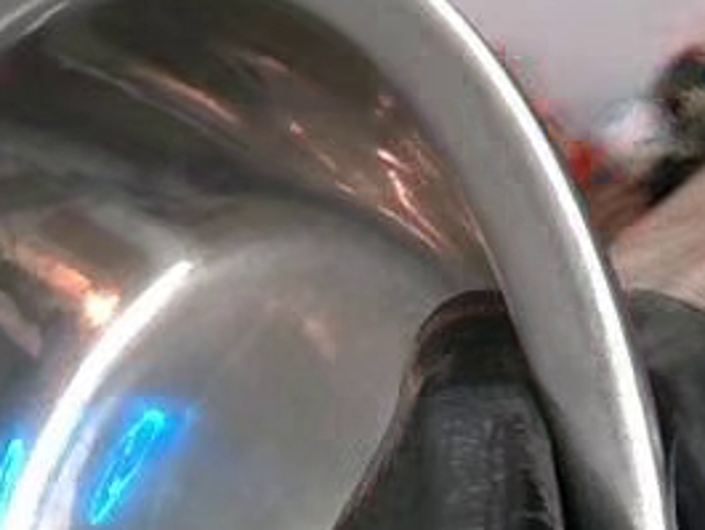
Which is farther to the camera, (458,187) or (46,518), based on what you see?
(46,518)

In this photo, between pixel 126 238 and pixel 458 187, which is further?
pixel 126 238

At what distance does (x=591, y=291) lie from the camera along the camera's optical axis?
0.231ft

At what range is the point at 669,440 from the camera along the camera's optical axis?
67 mm

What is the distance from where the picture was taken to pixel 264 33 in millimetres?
119

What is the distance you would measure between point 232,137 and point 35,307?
5.2 centimetres

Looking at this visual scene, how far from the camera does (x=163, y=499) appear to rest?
0.161 meters

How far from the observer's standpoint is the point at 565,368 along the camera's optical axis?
0.070 metres

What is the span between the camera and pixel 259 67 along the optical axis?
0.417ft

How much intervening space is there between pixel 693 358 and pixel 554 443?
0.012 metres

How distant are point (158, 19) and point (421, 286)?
0.145 feet

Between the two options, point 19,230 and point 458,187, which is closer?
point 458,187

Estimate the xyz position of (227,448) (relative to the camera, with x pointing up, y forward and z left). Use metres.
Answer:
(-0.026, 0.153, 0.017)

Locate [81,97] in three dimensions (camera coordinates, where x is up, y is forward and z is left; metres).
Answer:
(0.023, 0.149, 0.036)

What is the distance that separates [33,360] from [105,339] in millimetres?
13

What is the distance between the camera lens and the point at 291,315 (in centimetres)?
14.7

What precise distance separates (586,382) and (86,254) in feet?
0.378

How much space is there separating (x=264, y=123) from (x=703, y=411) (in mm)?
83

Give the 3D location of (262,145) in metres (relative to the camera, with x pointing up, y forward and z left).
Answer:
(0.016, 0.141, 0.011)

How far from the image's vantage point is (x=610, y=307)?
0.070 m

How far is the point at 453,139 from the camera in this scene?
8.2 cm
